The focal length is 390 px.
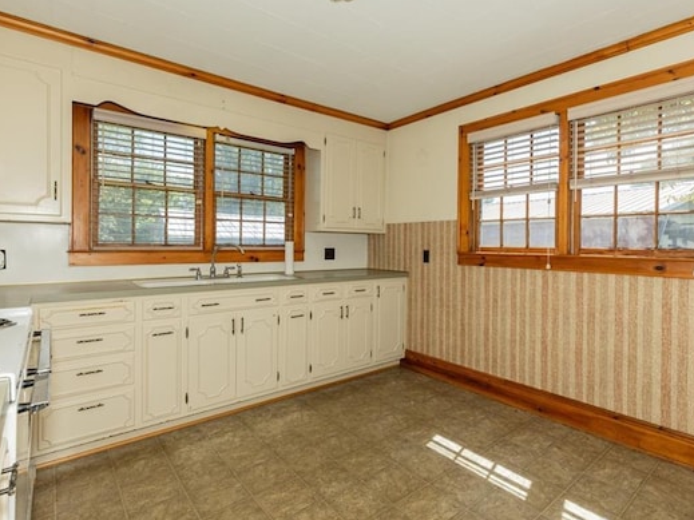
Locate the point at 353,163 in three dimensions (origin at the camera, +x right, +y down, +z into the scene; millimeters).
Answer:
(82, -995, 3957)

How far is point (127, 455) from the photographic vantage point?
2.43 m

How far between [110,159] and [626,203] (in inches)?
141

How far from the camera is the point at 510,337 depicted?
303 centimetres

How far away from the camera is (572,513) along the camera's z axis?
1.77 m

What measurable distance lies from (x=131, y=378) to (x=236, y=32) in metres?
2.26

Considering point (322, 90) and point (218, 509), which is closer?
point (218, 509)

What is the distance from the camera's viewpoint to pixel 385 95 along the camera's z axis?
3.38m

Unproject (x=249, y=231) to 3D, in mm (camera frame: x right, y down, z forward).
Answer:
(-867, -258, 3574)

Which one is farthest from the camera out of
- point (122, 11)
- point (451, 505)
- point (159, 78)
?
point (159, 78)

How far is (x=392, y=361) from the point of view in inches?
156

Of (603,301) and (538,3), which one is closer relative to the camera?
(538,3)

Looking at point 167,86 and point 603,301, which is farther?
point 167,86

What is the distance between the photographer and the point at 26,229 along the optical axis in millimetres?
2674

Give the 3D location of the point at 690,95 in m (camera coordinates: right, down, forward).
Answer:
(2.02, -0.97, 2.07)

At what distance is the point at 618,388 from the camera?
239cm

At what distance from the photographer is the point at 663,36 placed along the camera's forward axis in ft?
7.01

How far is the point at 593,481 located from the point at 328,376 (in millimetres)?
2077

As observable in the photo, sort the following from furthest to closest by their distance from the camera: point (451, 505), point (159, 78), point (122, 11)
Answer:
point (159, 78) → point (122, 11) → point (451, 505)

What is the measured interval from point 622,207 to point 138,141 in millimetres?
3466

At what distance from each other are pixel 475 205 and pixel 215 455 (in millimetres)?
2722

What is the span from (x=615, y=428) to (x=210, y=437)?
2622mm

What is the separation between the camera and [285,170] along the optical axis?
3765 mm
